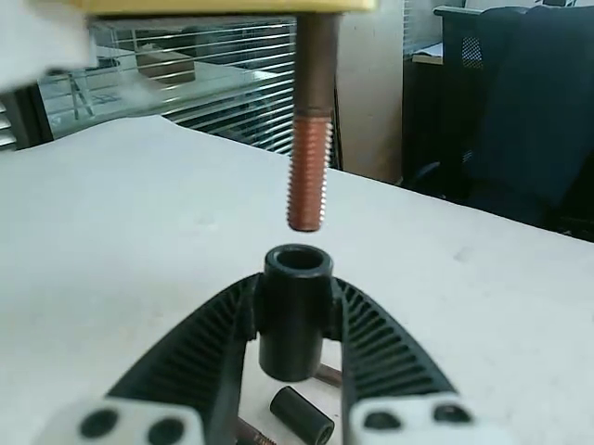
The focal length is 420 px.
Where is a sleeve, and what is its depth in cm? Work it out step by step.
Position in the image: (294, 315)
Opposite edges: (290, 382), (302, 245)
Size in the image = sqrt((302 - 290)^2 + (382 - 245)^2) = 138 px
Physical size: about 4.3 cm
Distance from the camera = focal length * physical size / size in the image = 420 * 4.3 / 138 = 13.1 cm
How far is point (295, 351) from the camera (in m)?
0.13
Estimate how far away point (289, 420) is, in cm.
24.5
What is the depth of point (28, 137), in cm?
75.2
